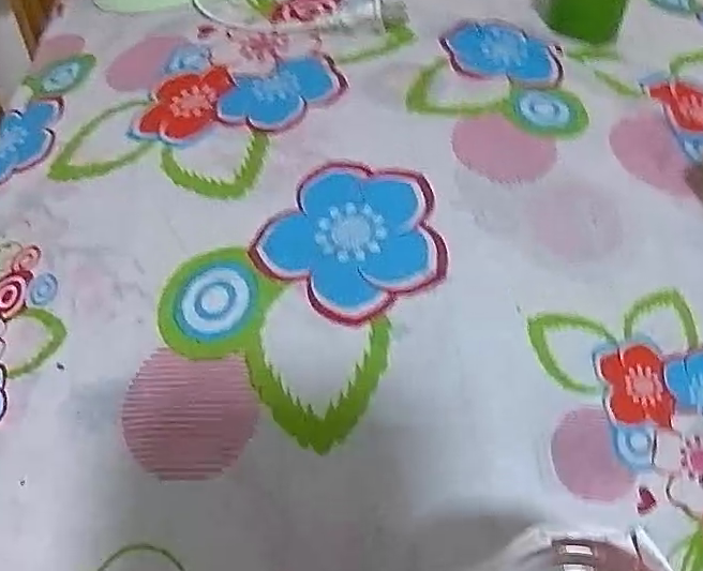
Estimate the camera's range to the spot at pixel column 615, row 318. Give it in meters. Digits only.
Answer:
0.262
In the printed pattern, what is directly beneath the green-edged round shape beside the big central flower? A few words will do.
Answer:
A striped pink circle
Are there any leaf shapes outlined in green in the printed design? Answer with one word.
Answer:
Yes
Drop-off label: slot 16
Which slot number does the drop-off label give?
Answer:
The drop-off label gives slot 16.
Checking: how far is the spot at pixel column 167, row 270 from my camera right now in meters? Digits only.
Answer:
0.294
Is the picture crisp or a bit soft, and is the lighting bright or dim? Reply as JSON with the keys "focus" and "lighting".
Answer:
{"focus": "a bit soft", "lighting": "dim"}
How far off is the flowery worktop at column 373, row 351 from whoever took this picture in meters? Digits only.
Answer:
0.259
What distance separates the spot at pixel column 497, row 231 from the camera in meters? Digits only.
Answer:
0.295
